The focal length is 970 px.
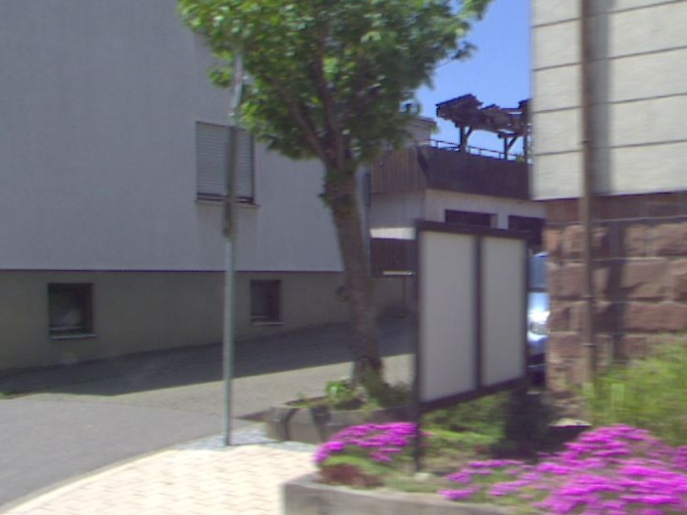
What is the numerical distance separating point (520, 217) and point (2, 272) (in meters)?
17.8

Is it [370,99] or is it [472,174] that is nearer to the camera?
[370,99]

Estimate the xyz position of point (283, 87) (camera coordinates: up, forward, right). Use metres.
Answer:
(1.37, 8.50, -0.47)

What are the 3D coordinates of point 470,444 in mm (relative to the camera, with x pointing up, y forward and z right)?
(-967, 5181, 683)

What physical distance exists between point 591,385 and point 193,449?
4.27 meters

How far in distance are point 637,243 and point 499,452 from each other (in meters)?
1.90

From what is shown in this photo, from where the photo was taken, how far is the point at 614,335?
6289mm

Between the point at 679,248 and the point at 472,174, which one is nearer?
the point at 679,248

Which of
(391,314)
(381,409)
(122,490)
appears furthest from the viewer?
(391,314)

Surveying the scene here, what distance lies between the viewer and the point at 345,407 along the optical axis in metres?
8.09

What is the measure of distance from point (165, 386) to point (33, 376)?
269 centimetres

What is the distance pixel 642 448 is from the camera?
450 cm

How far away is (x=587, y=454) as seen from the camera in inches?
178

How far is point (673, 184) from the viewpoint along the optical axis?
5949 mm

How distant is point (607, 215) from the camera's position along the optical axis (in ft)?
20.8

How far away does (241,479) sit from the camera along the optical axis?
7072 millimetres

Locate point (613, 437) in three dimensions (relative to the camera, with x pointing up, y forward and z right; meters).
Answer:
(-0.83, 4.53, 1.30)

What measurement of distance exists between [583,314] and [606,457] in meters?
2.12

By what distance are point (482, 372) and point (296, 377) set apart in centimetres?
746

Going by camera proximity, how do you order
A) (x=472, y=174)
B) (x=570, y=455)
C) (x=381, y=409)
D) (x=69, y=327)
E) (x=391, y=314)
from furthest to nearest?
(x=472, y=174) → (x=391, y=314) → (x=69, y=327) → (x=381, y=409) → (x=570, y=455)

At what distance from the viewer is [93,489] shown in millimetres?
7225

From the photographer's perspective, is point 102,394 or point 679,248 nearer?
point 679,248

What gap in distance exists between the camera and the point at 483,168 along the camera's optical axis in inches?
1062
